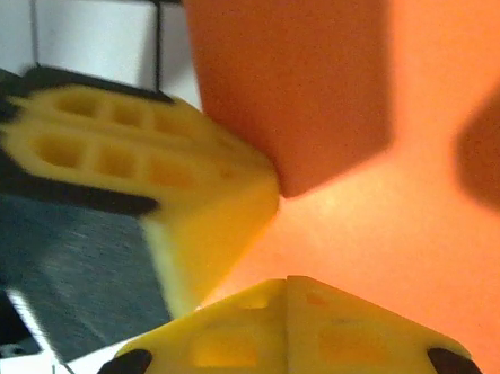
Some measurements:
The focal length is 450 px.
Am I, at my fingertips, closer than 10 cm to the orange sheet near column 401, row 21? yep
